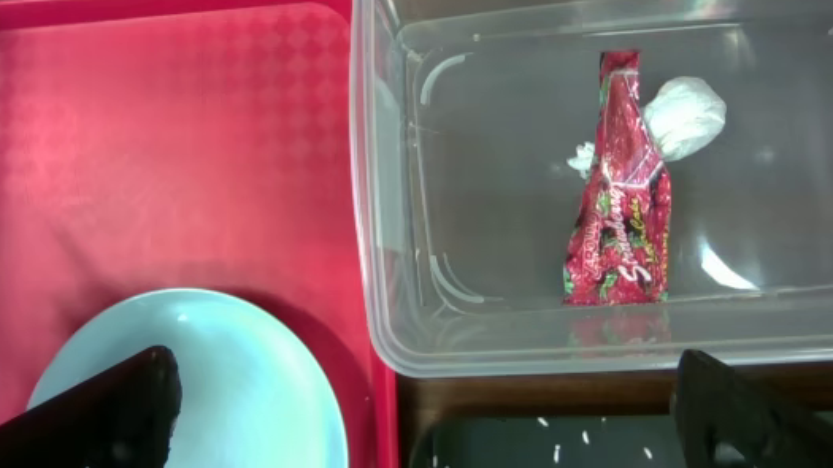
Input: How far do the fingertips need to slide left or right to match up with the red tray at [135, 108], in millimetres? A rough figure will do.
Output: left by 184
Input: How much do the fingers need to go left or right to get in line with the white tissue at [686, 111], in millimetres? A rough figure will do.
Output: right by 135
Input: Let me know the depth of the red wrapper at [614, 265]. (in millimetres) A rough figure will do.
Output: 271
Input: Side offset from my fingertips to the red wrapper at [614, 265], in millimetres? A rough figure will do.
Output: right by 99
Input: How far in front of the tool tip does the red tray at [135, 108] sit along the gripper's pointing direction, ignoring sideways offset, in millimetres? A rough figure will do.
Output: 240
Input: gripper pushed 300 millimetres where it points... still short of the white tissue at [686, 111]?
Output: No
